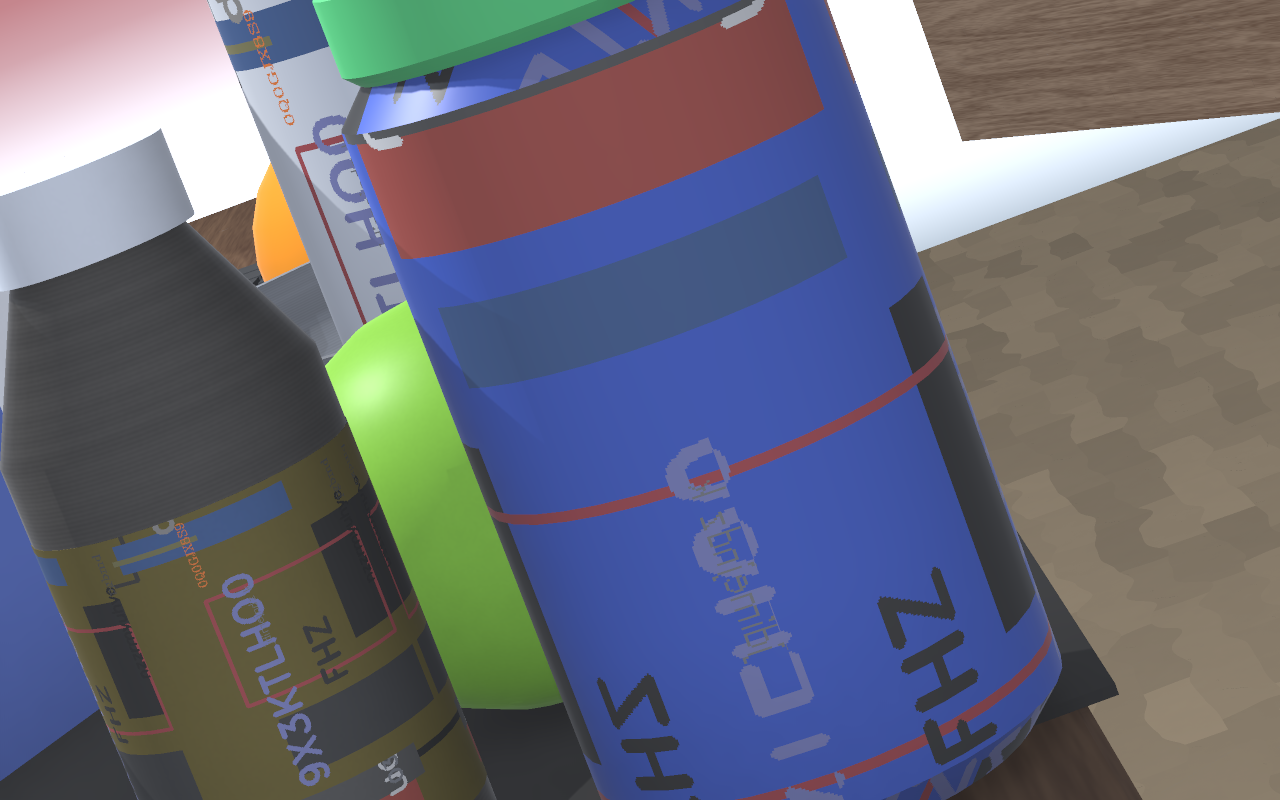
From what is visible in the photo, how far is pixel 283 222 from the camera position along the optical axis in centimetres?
91.3

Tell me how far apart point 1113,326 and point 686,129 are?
3.885m

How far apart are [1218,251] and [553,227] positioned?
161.60 inches

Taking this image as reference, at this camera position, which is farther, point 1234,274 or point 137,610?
point 1234,274

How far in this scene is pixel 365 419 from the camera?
552 mm

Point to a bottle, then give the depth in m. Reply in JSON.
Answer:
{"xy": [207, 508], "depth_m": 0.468}

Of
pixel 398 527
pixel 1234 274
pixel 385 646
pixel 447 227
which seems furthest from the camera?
pixel 1234 274

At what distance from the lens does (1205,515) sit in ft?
11.053

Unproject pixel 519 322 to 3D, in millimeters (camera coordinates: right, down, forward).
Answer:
(-16, -10, 449)

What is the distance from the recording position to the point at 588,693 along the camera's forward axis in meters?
0.470

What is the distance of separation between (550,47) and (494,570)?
0.127 meters

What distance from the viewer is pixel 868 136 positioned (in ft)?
1.527

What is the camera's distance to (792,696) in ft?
1.491

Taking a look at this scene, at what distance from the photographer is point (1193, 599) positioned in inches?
123.31

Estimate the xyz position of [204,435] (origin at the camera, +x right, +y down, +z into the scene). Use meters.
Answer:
(-0.060, 0.005, 0.467)

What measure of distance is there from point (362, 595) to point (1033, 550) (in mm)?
3022

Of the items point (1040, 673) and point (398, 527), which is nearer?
point (1040, 673)

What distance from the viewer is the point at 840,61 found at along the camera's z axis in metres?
0.463
